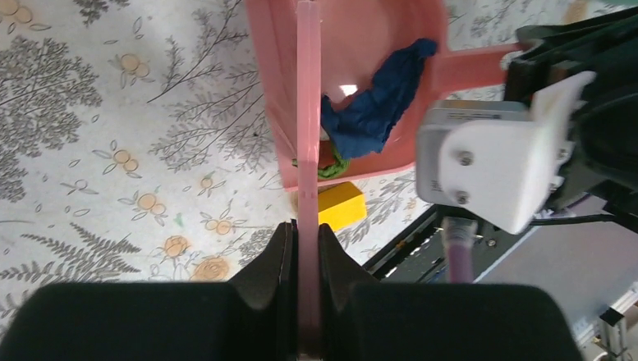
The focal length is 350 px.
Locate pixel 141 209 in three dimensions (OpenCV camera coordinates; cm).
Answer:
(-12.7, 2.1, 24.9)

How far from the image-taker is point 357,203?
292 mm

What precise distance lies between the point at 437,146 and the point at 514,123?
0.029 m

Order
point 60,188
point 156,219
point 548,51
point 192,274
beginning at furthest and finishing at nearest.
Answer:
point 192,274
point 156,219
point 60,188
point 548,51

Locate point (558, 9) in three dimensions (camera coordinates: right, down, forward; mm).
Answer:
(219, -156, 323)

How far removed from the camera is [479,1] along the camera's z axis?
0.287 m

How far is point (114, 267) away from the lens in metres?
0.259

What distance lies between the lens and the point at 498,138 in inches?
4.96

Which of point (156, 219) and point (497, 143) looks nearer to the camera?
point (497, 143)

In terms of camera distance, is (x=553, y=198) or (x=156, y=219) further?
(x=156, y=219)

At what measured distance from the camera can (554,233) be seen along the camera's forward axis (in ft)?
1.573

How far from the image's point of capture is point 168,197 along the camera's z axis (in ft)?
0.831

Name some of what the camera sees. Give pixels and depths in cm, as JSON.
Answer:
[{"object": "pink brush", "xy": [309, 105], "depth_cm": 12.9}, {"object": "dark blue paper scrap", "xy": [378, 105], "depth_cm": 25.7}, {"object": "pink dustpan", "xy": [357, 31], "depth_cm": 25.4}]

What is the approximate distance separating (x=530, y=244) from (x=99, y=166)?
0.494 meters

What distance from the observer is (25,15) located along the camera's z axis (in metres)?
0.182

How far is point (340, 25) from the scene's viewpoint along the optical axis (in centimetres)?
25.0

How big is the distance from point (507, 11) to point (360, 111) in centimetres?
16.6

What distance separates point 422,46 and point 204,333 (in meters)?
0.246
